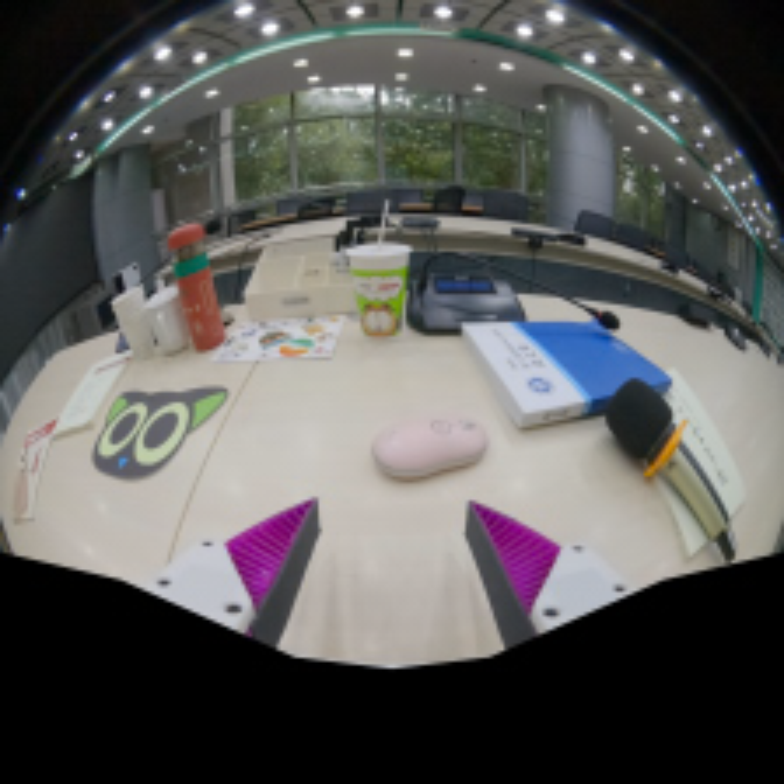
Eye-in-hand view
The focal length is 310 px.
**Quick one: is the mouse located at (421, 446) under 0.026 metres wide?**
No.

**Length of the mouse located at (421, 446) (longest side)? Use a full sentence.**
Physically, the mouse located at (421, 446) is about 3.9 inches in length.

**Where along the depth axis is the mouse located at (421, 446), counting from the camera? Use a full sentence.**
The camera sees the mouse located at (421, 446) at a depth of 9.9 inches.

